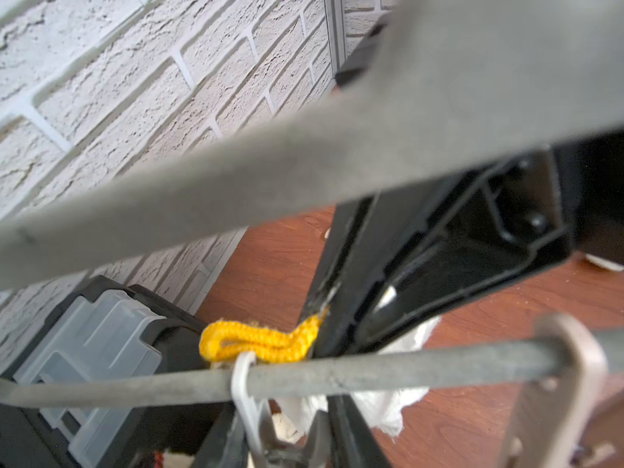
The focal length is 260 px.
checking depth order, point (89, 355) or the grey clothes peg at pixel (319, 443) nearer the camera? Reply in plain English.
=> Between point (89, 355) and the grey clothes peg at pixel (319, 443), the one closer to the camera is the grey clothes peg at pixel (319, 443).
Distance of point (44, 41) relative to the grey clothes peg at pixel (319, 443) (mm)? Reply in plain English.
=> The vector from the grey clothes peg at pixel (319, 443) to point (44, 41) has a length of 352 mm.
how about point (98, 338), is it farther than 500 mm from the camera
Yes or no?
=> No.
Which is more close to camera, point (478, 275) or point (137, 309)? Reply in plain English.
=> Looking at point (478, 275) and point (137, 309), what sits nearer the lens is point (478, 275).
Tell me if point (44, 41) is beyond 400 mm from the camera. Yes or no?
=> No.
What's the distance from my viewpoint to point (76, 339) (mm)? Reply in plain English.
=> Along the camera's viewing axis, point (76, 339) is 225 mm out.
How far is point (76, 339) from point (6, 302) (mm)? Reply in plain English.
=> The distance from point (76, 339) to point (6, 302) is 85 mm.
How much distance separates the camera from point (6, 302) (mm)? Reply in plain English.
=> Point (6, 302) sits 231 mm from the camera.
